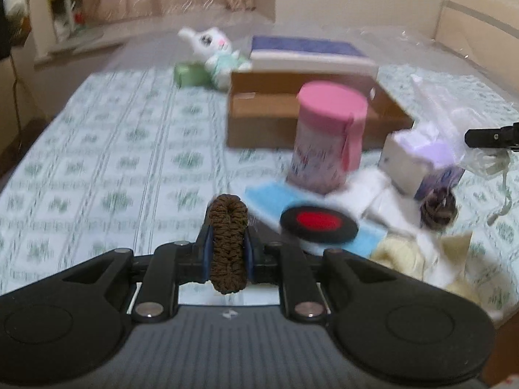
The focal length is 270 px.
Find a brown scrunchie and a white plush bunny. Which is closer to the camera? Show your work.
Brown scrunchie: at (227, 211), depth ≈ 12.7 cm
White plush bunny: at (213, 48), depth ≈ 59.8 cm
Compare the depths: 12.7 < 59.8
Answer: brown scrunchie
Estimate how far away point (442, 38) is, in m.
1.320
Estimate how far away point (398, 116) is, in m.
0.452
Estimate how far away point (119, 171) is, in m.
0.414
